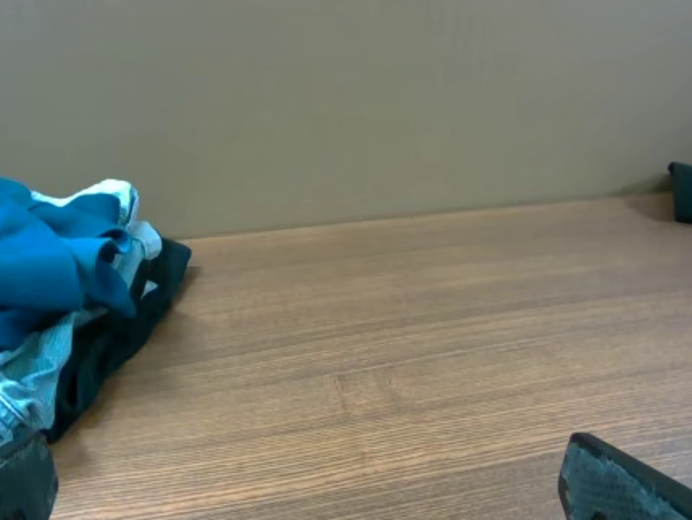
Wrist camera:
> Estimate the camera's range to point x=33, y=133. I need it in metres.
0.514 m
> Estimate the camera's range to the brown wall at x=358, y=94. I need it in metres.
0.579 m
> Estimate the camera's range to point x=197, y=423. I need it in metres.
0.343 m
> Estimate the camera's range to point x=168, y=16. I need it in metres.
0.496 m
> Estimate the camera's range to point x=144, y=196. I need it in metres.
0.573 m
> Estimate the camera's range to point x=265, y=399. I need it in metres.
0.367 m
